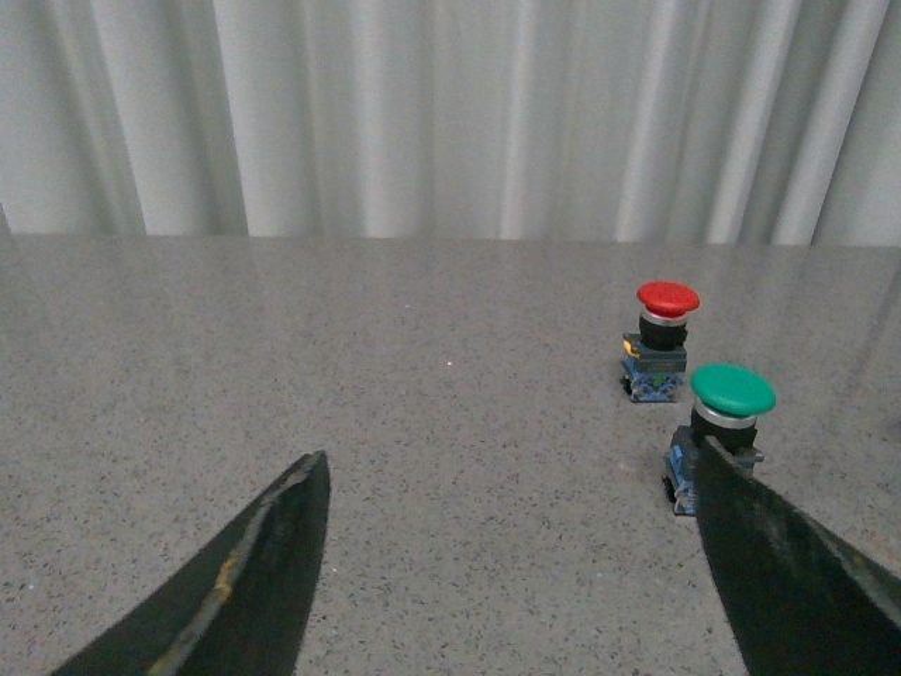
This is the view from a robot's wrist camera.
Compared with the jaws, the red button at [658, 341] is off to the right.
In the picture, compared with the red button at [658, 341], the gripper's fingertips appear lower.
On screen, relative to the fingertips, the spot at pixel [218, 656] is lower.
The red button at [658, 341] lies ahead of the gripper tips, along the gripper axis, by 23.3 cm.
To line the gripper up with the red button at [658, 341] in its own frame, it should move 12.3 cm to the right and 11.0 cm down.
